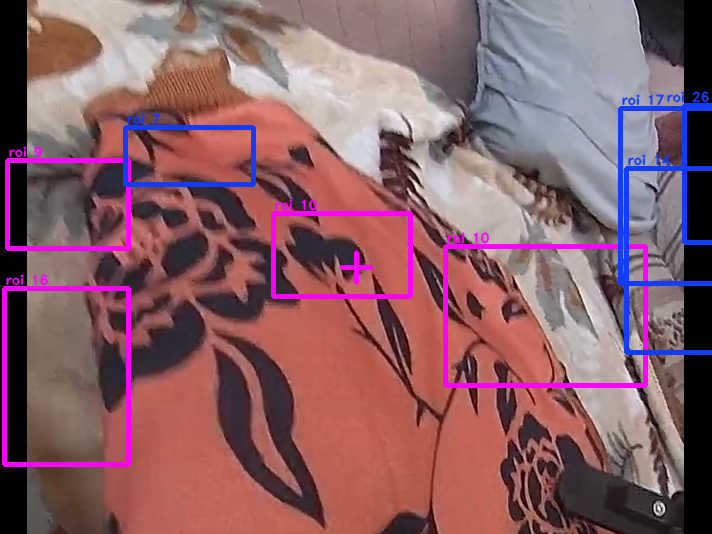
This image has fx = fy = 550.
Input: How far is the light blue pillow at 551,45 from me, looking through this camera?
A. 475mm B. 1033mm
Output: A
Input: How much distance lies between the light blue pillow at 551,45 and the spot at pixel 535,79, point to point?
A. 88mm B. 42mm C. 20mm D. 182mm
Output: B
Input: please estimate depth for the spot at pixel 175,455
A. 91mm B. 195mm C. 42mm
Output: A
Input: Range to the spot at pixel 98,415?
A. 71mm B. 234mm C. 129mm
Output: C
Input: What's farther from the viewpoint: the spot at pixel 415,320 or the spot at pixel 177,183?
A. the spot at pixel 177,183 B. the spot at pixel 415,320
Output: B
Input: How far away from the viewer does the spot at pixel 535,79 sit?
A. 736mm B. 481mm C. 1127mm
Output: B
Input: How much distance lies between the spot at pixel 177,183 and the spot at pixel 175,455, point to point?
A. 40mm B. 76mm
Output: B
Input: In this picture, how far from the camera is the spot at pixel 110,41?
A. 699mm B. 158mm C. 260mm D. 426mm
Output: C
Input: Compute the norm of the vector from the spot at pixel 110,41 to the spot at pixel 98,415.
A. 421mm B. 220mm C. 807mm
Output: B
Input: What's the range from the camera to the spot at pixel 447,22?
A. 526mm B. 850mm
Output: A
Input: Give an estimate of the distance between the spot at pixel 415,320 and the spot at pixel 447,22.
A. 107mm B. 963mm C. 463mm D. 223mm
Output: C
